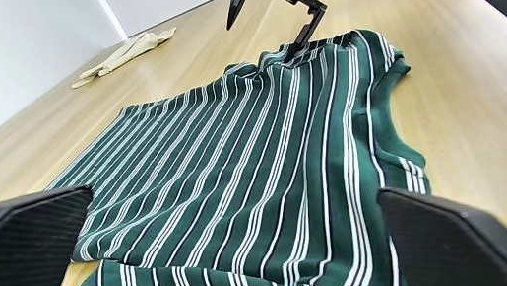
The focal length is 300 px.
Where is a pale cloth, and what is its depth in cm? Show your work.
Position in the image: (146, 41)
Opposite edges: (79, 77), (166, 30)
Apparent size = sqrt((166 - 79)**2 + (77 - 30)**2) = 99 px
Actual size ~ 27.0 cm
Distance = focal length * actual size / apparent size = 300 * 27.0 / 99 = 81.8 cm
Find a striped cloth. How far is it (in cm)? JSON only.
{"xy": [235, 225], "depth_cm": 20.9}
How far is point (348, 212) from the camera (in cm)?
17.6
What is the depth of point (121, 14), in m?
1.11
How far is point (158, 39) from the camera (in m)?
0.80
